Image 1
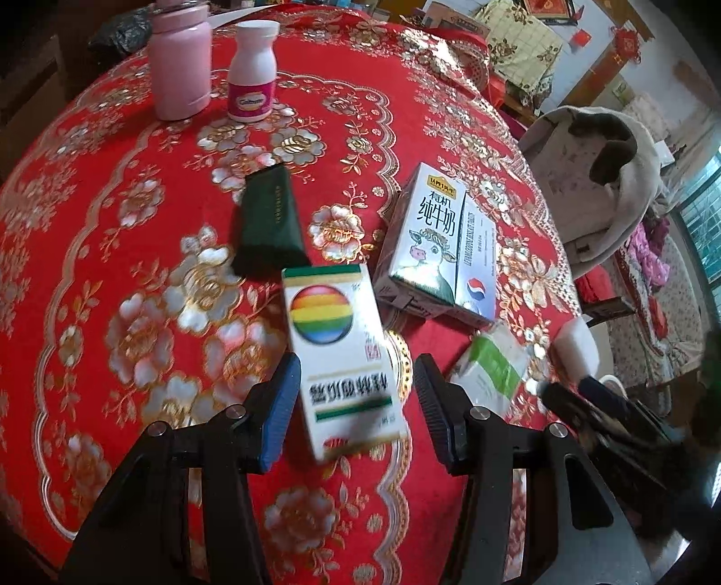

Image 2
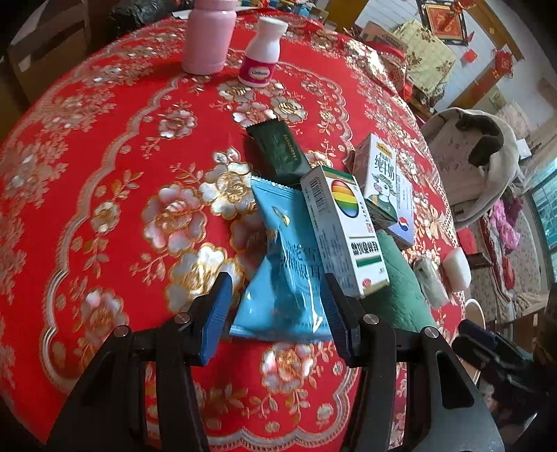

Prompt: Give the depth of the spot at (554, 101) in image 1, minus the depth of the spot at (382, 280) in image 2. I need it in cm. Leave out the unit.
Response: 167.4

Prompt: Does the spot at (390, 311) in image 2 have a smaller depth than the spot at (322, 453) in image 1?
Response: no

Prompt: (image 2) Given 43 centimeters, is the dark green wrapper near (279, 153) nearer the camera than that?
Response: yes

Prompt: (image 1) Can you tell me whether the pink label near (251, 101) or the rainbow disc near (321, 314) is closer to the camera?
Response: rainbow disc

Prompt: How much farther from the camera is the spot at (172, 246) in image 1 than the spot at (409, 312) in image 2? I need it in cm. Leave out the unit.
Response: 2.4

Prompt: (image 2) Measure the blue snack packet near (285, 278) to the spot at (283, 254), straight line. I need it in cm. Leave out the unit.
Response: 1.6

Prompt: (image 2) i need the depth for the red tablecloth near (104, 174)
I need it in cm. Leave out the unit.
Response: 14.9

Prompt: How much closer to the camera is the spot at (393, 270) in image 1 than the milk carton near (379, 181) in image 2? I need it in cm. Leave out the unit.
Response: 4.1

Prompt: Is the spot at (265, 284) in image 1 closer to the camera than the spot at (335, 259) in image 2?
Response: no

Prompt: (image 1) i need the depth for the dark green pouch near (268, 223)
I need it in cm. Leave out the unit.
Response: 16.1

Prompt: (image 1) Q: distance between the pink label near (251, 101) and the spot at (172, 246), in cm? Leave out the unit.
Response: 16.0

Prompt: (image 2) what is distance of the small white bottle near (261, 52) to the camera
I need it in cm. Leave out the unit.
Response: 21.3

